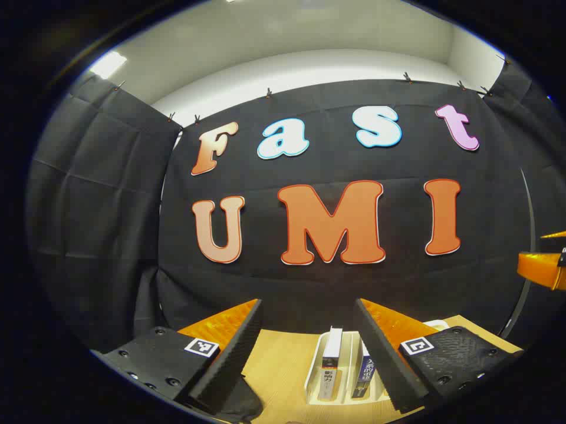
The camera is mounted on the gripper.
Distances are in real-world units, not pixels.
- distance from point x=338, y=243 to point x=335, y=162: 34.4 centimeters
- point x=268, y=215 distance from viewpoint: 73.2 centimeters
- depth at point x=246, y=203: 77.8 centimeters
